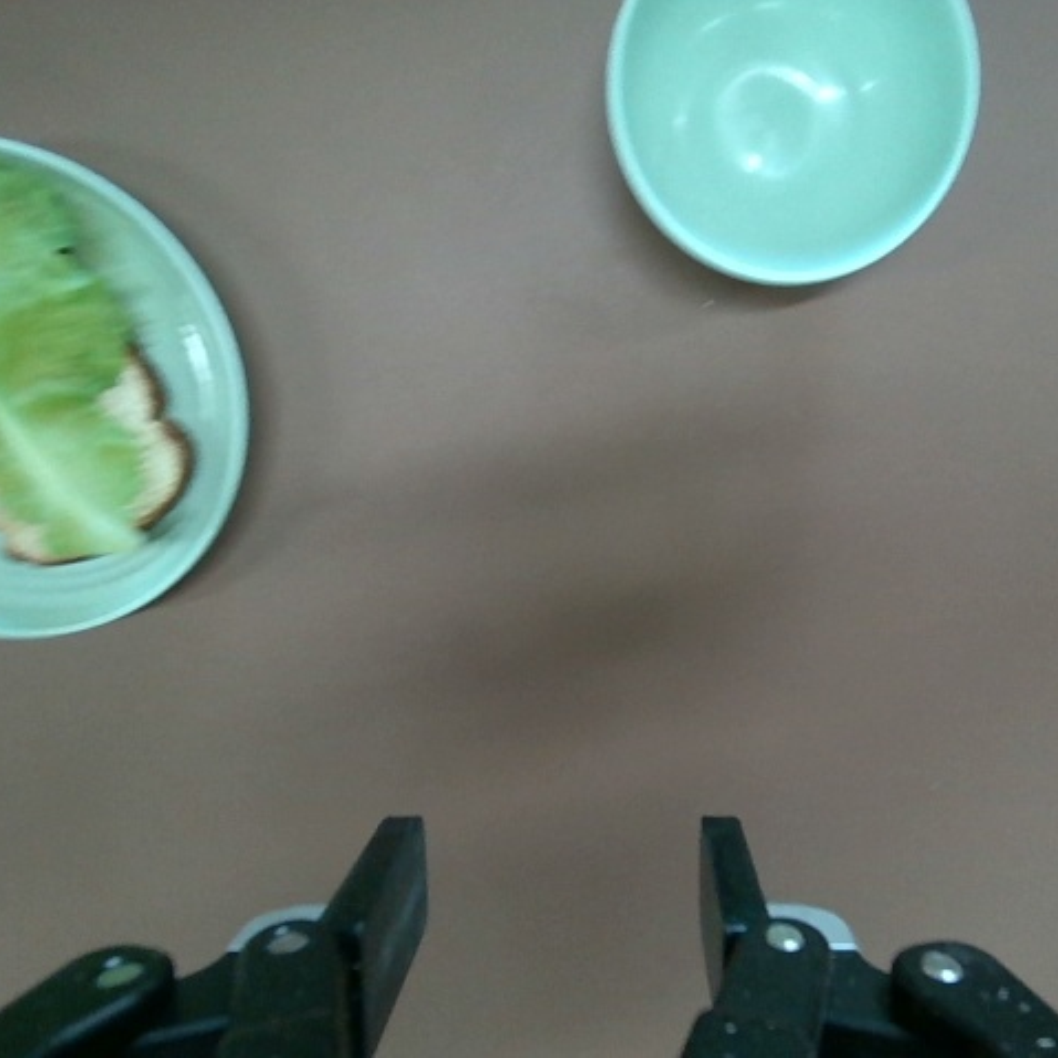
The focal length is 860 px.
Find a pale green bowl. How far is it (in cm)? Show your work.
Position in the image: (791, 131)
Edge pixels: (612, 141), (970, 141)
Size in the image = 970 - 612 = 358 px
Physical size: about 13.3 cm
Depth = focal length * physical size / size in the image = 860 * 13.3 / 358 = 31.9 cm
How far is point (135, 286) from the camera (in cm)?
34.9
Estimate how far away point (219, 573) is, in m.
0.39
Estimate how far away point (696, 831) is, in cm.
43.5
